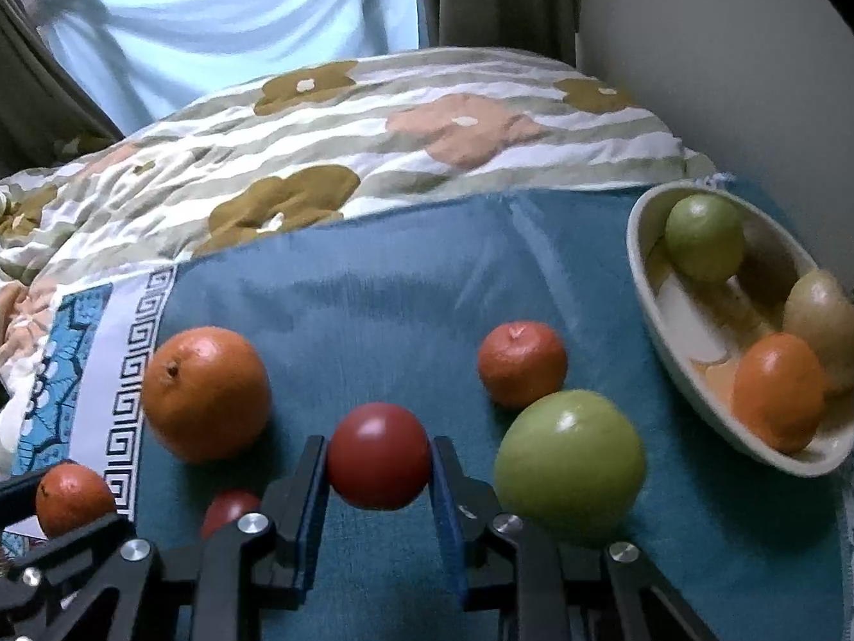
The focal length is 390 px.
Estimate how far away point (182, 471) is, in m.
0.170
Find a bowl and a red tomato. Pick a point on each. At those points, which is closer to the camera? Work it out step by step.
Bowl: pixel (700, 325), depth ≈ 16.2 cm
Red tomato: pixel (380, 453), depth ≈ 10.3 cm
Depths: 10.3 < 16.2
Closer to the camera: red tomato
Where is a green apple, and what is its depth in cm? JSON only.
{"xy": [572, 459], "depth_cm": 10.5}
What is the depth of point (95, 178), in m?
0.733
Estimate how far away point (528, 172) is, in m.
0.556
